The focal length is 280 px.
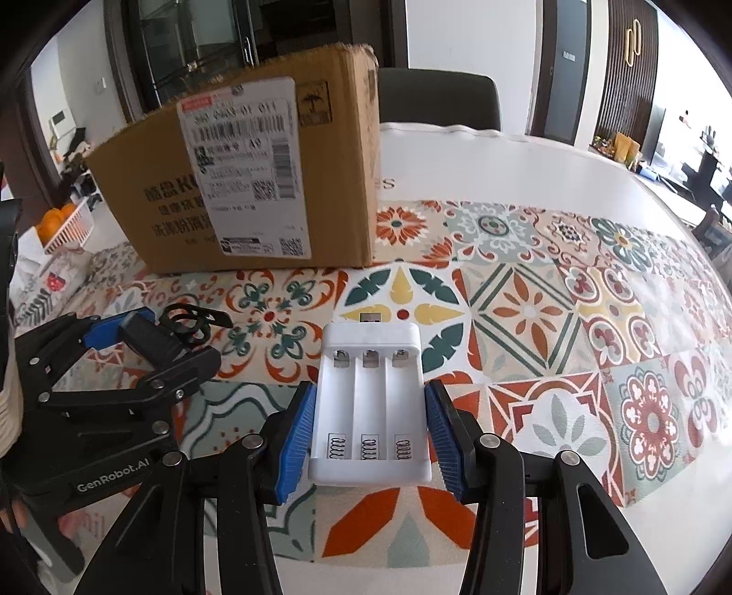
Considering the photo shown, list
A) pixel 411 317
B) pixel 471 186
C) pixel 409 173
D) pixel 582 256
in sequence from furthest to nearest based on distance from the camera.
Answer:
1. pixel 409 173
2. pixel 471 186
3. pixel 582 256
4. pixel 411 317

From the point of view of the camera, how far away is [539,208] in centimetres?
25.7

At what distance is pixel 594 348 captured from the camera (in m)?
0.154

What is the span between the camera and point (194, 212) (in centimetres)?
16.7

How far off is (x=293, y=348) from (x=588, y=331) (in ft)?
0.688

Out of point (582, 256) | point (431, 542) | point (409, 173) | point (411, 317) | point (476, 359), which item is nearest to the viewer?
point (431, 542)

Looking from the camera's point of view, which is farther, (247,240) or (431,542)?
(247,240)

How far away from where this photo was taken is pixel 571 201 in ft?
0.886

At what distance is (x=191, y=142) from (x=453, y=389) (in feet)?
0.706

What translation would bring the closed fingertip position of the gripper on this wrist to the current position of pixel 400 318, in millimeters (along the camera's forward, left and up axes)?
(52, -18, 35)

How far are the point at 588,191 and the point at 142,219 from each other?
53.8cm

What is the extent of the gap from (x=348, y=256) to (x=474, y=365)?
113 mm

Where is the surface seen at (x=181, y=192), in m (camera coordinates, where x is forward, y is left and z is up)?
(0.151, 0.131, 0.086)

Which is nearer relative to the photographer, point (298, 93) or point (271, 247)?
point (298, 93)

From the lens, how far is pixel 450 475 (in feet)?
0.247

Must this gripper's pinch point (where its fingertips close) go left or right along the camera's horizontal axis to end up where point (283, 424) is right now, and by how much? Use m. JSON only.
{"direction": "left", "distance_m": 0.030}

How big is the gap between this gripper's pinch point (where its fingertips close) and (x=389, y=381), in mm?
12

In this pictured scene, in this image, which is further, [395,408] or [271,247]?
[271,247]

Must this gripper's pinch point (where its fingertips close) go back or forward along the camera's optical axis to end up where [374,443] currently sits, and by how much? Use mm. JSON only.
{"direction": "back", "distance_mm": 23}

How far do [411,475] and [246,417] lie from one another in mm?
103

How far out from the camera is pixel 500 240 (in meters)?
0.224

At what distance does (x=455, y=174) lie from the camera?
0.304 m

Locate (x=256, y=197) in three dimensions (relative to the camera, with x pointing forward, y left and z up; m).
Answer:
(0.158, 0.072, 0.075)

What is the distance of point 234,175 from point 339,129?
0.071 m

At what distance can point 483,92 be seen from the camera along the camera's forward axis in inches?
19.03

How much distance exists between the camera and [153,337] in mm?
127

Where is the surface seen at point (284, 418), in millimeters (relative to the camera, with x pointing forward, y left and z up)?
(89, 29, -35)
